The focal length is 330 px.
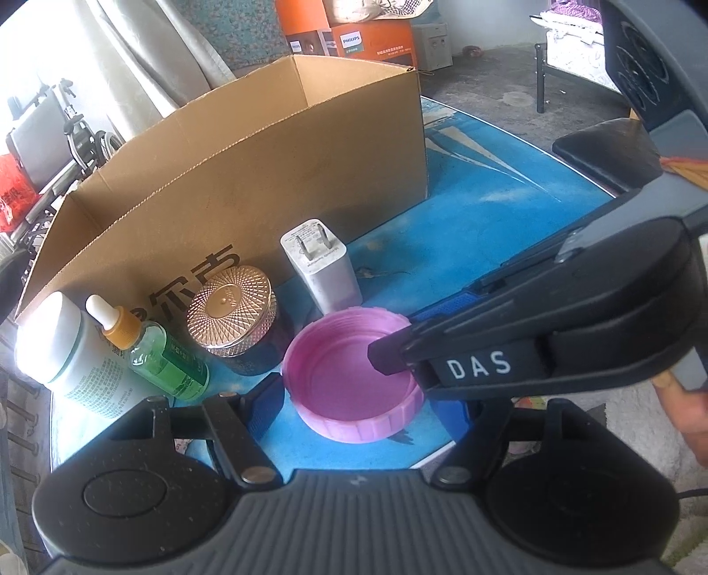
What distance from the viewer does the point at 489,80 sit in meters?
1.604

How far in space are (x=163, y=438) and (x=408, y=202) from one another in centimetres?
23.2

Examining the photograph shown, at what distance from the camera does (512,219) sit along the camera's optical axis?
8.94 inches

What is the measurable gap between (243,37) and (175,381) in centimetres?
203.6

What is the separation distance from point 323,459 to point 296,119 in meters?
0.183

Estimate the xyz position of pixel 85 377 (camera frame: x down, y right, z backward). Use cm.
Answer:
(4.2, -14.7, -13.1)

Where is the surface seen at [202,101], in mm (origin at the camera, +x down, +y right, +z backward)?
(-220, -170, -287)

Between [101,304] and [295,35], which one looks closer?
[101,304]

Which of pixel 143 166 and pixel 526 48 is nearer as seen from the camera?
pixel 143 166

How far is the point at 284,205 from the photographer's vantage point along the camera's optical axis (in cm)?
19.4

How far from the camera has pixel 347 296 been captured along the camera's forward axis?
7.68 inches

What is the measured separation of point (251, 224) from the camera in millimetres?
190

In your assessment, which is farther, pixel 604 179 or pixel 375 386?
pixel 604 179

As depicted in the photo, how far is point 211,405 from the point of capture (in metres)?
0.086

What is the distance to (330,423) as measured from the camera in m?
0.123

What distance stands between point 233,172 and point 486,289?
14.3 centimetres

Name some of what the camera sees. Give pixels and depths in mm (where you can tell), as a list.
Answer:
- green dropper bottle (155, 349): 155 mm
- white charger (321, 266): 172 mm
- gold-lidded jar (232, 318): 168 mm
- pink plastic lid (354, 380): 150 mm
- white bottle (67, 354)
- open cardboard box (248, 177): 170 mm

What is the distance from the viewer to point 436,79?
1713mm
